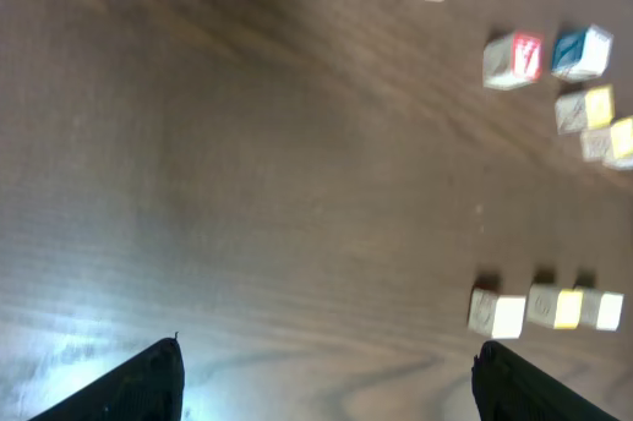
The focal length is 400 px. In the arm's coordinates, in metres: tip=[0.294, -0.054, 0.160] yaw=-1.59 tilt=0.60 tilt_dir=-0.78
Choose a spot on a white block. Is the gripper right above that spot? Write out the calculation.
White block: at (554, 301)
Going straight down, the gripper lands at: (213, 265)
Offset right in the picture ≈ 0.277 m
Offset up in the picture ≈ -0.043 m
Picture right, in the arm's axes = (cos(yaw), sin(yaw)) = (cos(-1.59), sin(-1.59)) = (-0.019, -1.000)
Picture up, in the arm's axes = (-sin(yaw), cos(yaw)) = (1.000, -0.019)
Move = offset right · picture right + offset up · picture up = 0.277 · (-0.019, -1.000) + (-0.043) · (1.000, -0.019) = (-0.048, -0.276) m
New position = tip + move = (0.294, -0.054) + (-0.048, -0.276) = (0.246, -0.330) m
Distance to move = √((-0.048)² + (-0.276)²) = 0.280 m
Lined up (within 0.02 m)? 0.280 ≥ 0.02, so no
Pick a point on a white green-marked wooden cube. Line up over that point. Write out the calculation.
White green-marked wooden cube: at (496, 312)
Going straight down, the gripper lands at: (213, 265)
Offset right in the picture ≈ 0.208 m
Offset up in the picture ≈ -0.044 m
Picture right, in the arm's axes = (cos(yaw), sin(yaw)) = (cos(-1.59), sin(-1.59)) = (-0.019, -1.000)
Picture up, in the arm's axes = (-sin(yaw), cos(yaw)) = (1.000, -0.019)
Move = offset right · picture right + offset up · picture up = 0.208 · (-0.019, -1.000) + (-0.044) · (1.000, -0.019) = (-0.048, -0.207) m
New position = tip + move = (0.294, -0.054) + (-0.048, -0.207) = (0.246, -0.261) m
Distance to move = √((-0.048)² + (-0.207)²) = 0.212 m
Lined up to begin with (within 0.02 m)? 0.212 ≥ 0.02, so no
